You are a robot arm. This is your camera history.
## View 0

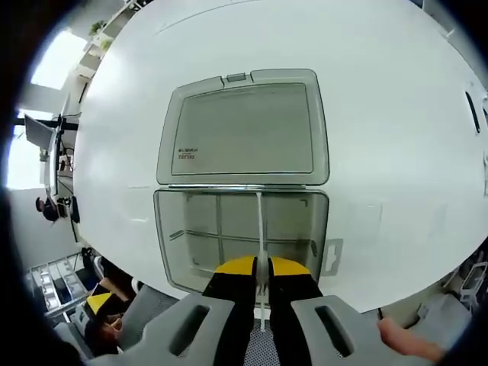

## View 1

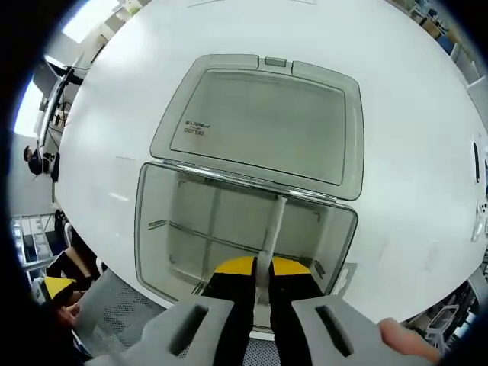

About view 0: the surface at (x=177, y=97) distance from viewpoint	6.0in
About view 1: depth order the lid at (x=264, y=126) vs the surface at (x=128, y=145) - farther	the surface at (x=128, y=145)
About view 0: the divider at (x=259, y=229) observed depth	6.6in
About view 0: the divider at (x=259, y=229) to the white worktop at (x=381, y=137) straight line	7.0in
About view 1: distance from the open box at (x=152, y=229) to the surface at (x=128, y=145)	4.8in
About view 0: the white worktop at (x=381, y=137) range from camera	5.5in
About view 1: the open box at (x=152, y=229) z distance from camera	4.9in
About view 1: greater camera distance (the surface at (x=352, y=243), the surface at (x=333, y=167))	the surface at (x=352, y=243)
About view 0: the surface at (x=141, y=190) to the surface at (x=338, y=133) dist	10.9in
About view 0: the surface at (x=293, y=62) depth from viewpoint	6.0in
